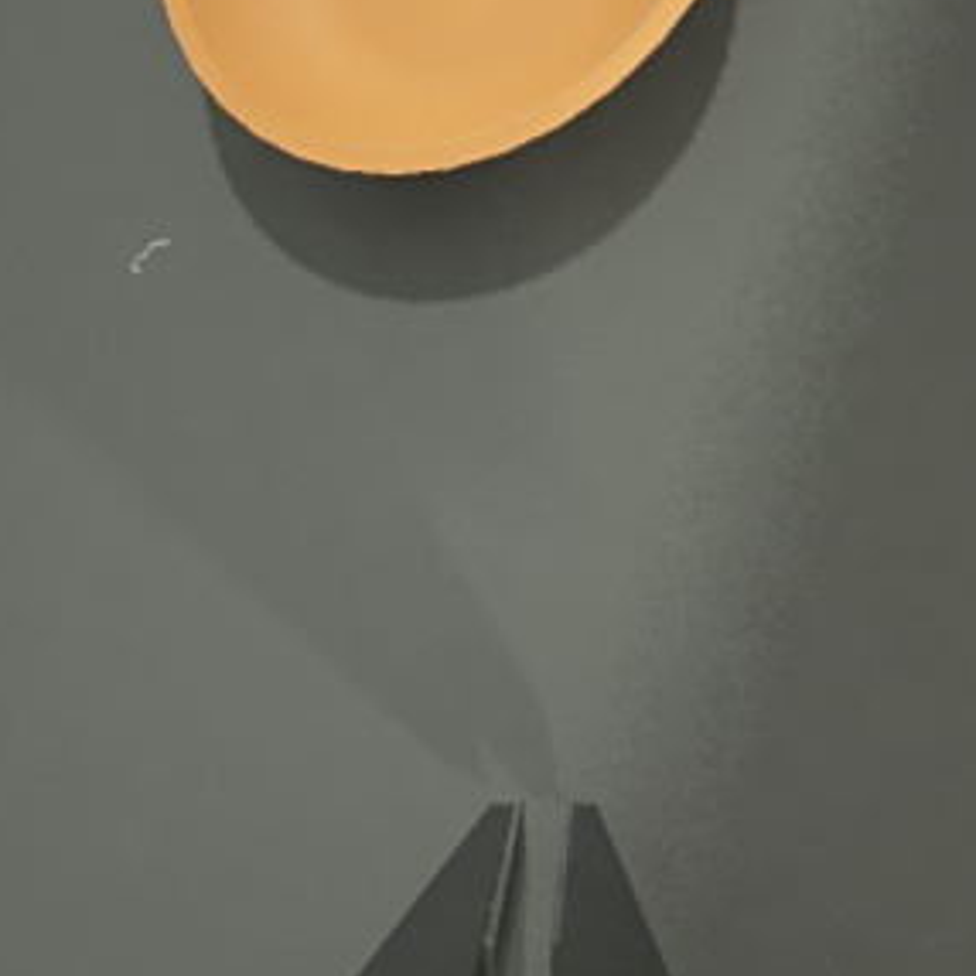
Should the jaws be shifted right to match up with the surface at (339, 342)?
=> No.
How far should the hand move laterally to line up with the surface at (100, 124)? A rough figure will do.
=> The lateral offset of the surface at (100, 124) from the gripper fingertips is 8 centimeters to the left.
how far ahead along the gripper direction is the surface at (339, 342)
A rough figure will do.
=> In the gripper's forward direction, the gap from the tips to the surface at (339, 342) measures 3 centimeters.
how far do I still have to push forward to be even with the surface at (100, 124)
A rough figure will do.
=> Projected onto the approach axis, the distance from the fingertips to the surface at (100, 124) comes to 5 centimeters.
